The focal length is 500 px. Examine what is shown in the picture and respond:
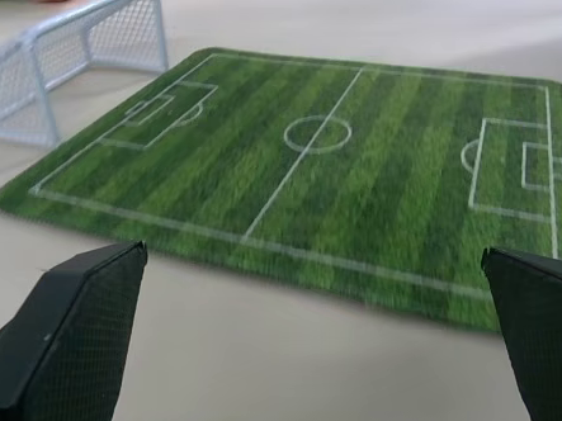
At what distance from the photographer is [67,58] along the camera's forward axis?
0.326 m

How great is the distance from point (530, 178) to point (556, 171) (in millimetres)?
13

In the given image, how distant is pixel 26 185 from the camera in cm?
21.3

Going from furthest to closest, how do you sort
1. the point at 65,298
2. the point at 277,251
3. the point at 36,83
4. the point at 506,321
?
the point at 36,83
the point at 277,251
the point at 506,321
the point at 65,298

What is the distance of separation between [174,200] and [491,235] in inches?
4.67

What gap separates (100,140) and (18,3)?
1.093ft

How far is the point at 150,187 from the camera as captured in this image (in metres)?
0.208

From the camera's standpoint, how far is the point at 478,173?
20.5 cm

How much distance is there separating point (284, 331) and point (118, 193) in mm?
99

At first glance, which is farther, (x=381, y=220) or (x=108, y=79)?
(x=108, y=79)

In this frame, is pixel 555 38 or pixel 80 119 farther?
pixel 555 38

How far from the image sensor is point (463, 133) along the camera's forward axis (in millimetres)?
231

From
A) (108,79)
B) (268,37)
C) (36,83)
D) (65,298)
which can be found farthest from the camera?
(268,37)

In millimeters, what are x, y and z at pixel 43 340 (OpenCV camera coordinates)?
(-30, 16, 62)

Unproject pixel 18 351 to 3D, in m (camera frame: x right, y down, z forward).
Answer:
(-0.032, 0.017, 0.060)

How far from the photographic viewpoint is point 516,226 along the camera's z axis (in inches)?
6.96

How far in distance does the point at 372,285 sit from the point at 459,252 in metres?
0.034

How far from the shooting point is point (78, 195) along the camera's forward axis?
20.5 centimetres

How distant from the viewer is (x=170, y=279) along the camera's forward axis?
16.7 centimetres

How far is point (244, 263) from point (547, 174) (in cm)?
12.9

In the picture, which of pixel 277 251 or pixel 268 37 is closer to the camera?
pixel 277 251

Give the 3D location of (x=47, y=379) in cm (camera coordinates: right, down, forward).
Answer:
(-2.8, 2.1, 5.9)

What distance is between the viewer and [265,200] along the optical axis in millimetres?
196
